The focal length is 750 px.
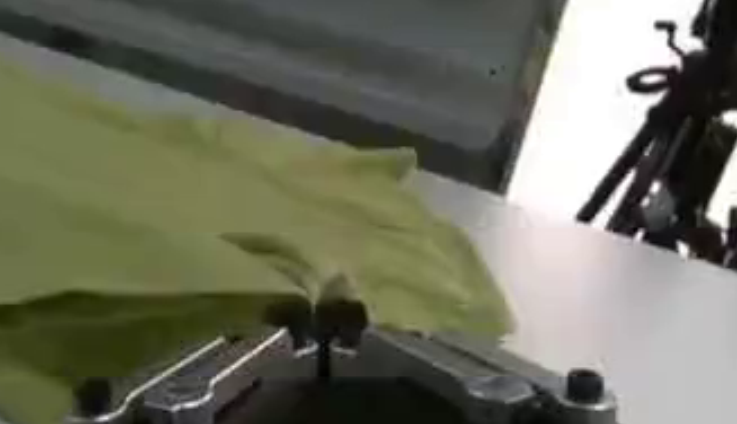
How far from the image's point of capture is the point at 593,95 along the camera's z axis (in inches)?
55.67

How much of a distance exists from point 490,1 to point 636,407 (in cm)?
107.3

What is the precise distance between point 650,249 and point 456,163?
0.839m

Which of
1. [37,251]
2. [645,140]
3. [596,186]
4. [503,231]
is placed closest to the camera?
[37,251]

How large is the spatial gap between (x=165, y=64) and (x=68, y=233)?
3.996 feet

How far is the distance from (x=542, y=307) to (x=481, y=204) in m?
0.139

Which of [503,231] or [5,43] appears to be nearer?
[503,231]

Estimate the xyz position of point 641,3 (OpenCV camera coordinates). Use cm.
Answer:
(49.3, -38.1, 138.2)

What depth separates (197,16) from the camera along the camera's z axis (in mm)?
1231

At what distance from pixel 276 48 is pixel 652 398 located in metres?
0.911

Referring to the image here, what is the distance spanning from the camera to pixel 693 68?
3.507 feet

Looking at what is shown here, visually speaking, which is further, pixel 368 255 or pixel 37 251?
pixel 368 255

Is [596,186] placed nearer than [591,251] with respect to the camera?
No

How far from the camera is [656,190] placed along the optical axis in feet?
3.455

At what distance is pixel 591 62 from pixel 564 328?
1.125 m

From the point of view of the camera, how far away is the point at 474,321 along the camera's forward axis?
357mm

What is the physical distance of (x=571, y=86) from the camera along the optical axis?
4.663ft

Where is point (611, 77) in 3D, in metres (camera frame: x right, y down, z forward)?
(0.448, -0.252, 1.419)

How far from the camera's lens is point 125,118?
19.22 inches

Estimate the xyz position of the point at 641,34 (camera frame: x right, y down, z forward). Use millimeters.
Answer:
(497, -327, 1400)

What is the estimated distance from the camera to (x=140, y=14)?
46.09 inches

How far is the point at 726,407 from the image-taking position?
1.145 feet

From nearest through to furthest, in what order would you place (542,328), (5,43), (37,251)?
(37,251) → (542,328) → (5,43)
